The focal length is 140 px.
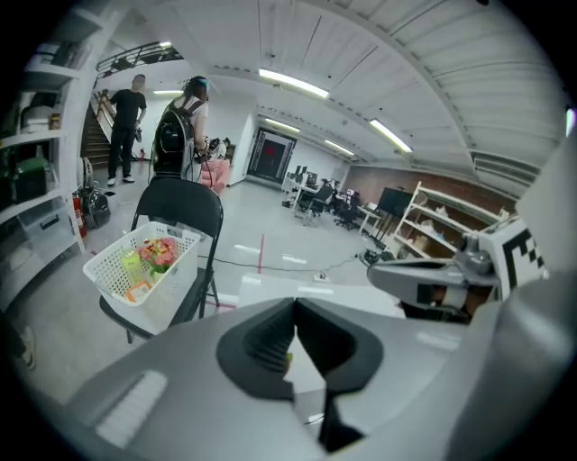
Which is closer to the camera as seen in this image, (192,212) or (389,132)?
(192,212)

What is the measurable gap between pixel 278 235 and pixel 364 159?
5.254 metres

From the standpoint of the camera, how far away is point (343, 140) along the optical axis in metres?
4.372

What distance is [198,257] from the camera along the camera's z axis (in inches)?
44.70

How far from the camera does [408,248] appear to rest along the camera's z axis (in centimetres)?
270.7

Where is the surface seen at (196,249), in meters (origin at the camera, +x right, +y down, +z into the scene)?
(-0.361, 0.074, 0.439)

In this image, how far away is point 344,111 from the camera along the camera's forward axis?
7.761ft

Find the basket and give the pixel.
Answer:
(142,261)

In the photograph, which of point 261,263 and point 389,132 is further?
point 389,132

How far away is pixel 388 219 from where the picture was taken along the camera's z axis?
363.5cm

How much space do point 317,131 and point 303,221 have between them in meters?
3.480

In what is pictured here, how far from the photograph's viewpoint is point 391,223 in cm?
350.5

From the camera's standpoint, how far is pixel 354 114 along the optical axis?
2.411m

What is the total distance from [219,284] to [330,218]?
163.48 inches

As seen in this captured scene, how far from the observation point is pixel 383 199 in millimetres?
3648

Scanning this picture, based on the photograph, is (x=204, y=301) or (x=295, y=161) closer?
(x=204, y=301)

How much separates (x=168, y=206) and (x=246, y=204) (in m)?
2.581

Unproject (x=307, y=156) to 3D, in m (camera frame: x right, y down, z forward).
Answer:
(0.587, -3.041, 5.175)
